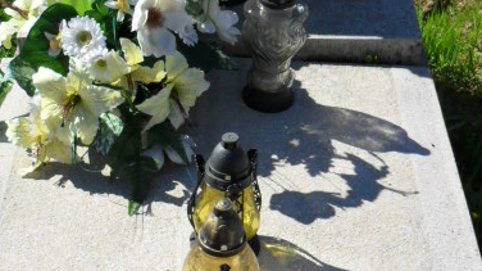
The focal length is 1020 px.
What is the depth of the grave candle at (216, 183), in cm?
177.5
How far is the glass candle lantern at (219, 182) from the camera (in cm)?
177.5
